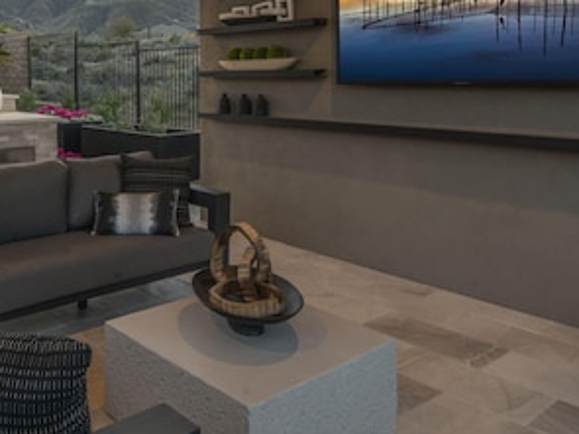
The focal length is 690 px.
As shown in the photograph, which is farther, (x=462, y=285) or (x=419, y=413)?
(x=462, y=285)

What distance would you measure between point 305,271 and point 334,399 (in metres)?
2.36

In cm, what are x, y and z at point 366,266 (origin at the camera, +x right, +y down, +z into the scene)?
(49, 33, 481)

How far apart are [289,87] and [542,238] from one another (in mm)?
2055

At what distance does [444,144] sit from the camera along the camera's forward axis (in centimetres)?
431

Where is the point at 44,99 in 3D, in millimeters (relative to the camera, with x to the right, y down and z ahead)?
(-3807, -1838, 10164)

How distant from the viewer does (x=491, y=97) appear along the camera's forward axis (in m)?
4.06

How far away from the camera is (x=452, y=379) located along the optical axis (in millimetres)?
3151

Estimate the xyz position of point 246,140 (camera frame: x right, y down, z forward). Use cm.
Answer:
(-36, -61, 551)

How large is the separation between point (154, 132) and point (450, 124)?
384 centimetres

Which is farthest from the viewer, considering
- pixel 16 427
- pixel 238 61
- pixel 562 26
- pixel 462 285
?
pixel 238 61

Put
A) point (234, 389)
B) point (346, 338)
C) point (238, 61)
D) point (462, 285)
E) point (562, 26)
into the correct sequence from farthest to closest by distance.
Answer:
point (238, 61)
point (462, 285)
point (562, 26)
point (346, 338)
point (234, 389)

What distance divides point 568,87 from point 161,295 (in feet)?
7.87

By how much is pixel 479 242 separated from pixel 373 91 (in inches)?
46.1

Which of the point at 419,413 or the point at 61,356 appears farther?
the point at 419,413

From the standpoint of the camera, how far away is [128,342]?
7.95ft

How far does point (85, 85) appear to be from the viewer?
387 inches

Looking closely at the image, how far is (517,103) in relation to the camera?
397 centimetres

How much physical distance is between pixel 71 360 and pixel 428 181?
3.49m

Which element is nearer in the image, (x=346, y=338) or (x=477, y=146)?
(x=346, y=338)

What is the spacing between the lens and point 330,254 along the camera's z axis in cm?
501

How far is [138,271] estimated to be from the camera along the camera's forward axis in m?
3.53

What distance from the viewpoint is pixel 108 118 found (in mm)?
7966
